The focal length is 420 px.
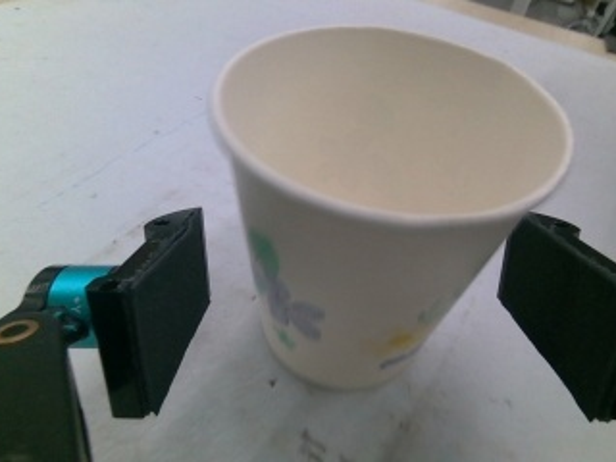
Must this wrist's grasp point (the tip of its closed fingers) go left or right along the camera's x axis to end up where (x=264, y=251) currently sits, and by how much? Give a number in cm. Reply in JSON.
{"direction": "left", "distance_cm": 2.2}

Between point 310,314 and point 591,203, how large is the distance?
0.173 m

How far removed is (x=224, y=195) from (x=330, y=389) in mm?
93

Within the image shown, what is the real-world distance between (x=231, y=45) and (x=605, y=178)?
0.788ft

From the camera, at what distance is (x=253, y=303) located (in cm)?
14.2

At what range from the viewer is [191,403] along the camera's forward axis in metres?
0.118

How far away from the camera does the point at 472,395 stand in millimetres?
125

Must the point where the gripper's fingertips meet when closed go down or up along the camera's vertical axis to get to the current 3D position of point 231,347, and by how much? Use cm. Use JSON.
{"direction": "down", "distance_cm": 2.9}

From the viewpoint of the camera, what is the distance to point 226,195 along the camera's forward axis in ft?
0.587

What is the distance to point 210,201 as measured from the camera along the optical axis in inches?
6.92

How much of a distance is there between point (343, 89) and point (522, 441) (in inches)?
4.30

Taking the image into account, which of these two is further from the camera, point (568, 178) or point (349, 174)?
point (568, 178)

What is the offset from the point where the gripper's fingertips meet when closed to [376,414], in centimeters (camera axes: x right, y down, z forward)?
(0.7, 4.6, 0.6)

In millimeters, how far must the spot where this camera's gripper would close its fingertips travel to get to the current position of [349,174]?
23

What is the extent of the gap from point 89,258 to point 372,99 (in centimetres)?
11.3

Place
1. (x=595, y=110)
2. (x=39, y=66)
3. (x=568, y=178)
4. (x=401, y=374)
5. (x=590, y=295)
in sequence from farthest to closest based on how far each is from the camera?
(x=595, y=110)
(x=39, y=66)
(x=568, y=178)
(x=401, y=374)
(x=590, y=295)

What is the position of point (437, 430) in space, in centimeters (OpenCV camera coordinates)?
(3.7, 5.7, 11.8)

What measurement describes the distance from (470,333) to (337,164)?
0.077m

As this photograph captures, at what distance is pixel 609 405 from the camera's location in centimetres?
6.6

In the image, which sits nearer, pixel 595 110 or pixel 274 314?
pixel 274 314

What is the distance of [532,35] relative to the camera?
1.214ft

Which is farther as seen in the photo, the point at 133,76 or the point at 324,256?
the point at 133,76

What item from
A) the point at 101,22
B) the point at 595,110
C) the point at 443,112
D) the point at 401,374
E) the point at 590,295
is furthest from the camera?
the point at 101,22

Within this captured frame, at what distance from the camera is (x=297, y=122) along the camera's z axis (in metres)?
0.098

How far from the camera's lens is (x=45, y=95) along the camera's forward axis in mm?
222

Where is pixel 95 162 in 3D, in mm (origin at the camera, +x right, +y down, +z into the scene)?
(-94, -30, 187)

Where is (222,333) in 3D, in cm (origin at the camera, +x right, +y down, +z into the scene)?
(-2.7, 3.3, 13.4)
